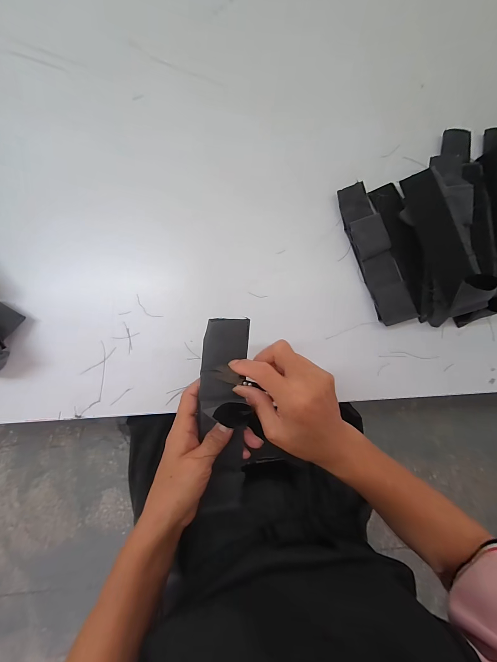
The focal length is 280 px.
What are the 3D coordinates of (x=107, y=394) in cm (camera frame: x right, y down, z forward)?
(-18.3, 8.2, 35.8)

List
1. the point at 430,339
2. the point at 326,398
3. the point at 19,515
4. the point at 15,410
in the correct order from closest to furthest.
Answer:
the point at 326,398 → the point at 15,410 → the point at 430,339 → the point at 19,515

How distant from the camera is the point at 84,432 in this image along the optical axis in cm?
113.6

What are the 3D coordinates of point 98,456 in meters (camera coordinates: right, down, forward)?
(-0.633, 0.530, 1.167)

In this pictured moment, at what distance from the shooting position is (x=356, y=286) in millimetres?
385

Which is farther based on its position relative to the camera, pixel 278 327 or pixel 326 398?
pixel 278 327

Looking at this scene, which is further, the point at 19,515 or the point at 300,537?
the point at 19,515

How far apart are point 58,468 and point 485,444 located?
1.76 meters

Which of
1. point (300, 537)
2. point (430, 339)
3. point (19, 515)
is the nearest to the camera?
point (300, 537)

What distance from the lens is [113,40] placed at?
38.1 centimetres

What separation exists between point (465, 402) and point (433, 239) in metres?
1.08

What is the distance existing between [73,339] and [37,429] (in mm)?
1041

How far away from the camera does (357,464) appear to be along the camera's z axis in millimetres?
245

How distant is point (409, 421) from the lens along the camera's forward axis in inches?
45.88

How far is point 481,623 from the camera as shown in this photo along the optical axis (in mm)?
212

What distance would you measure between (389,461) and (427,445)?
1145mm

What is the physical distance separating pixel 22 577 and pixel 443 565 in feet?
5.34

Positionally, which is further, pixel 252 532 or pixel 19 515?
pixel 19 515

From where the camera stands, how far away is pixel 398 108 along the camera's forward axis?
41.8 centimetres

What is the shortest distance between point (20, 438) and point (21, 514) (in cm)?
31.4

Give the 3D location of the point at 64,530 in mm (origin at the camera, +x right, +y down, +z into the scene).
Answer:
(-748, 814, 1125)

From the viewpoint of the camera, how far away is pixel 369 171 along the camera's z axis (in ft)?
1.29

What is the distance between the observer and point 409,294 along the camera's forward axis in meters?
0.38
